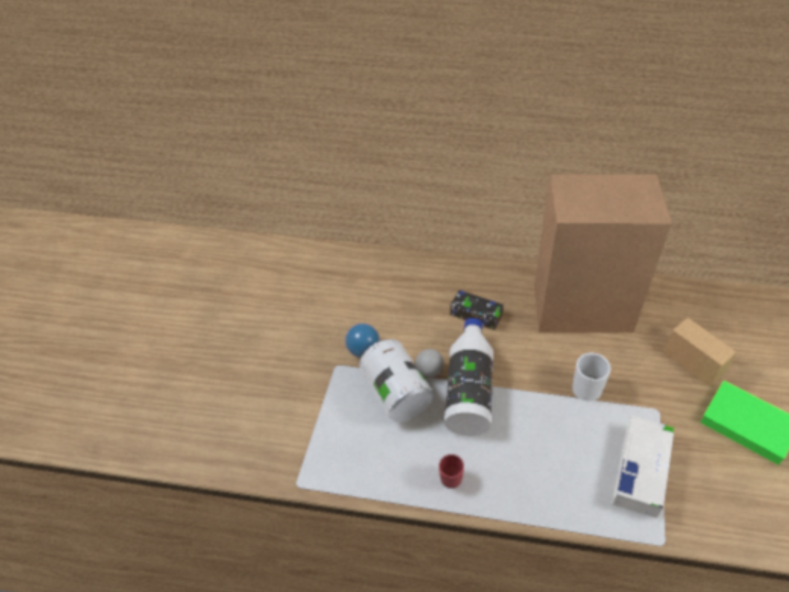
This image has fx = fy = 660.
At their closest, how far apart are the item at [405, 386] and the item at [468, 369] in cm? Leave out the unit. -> 2.0
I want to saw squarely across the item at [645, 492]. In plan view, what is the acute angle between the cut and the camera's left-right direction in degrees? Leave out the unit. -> 26
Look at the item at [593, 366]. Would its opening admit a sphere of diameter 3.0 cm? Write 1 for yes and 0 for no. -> 1
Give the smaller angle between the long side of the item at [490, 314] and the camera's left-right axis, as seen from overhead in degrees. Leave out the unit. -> 27
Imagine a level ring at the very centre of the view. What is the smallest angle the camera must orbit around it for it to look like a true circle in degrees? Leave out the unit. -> 41
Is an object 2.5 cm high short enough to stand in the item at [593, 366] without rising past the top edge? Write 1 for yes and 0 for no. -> 1
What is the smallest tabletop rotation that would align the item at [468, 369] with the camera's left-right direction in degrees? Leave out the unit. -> 83
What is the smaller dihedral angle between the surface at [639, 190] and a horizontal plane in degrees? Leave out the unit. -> 0
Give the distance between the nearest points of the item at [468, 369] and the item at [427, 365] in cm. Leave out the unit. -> 1.0
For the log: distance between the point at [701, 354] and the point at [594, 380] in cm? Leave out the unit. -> 18.4
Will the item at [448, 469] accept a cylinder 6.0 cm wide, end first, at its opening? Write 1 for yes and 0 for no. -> 0
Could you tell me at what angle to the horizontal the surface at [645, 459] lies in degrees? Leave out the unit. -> 0
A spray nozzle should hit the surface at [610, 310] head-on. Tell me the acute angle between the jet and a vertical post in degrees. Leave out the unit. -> 90
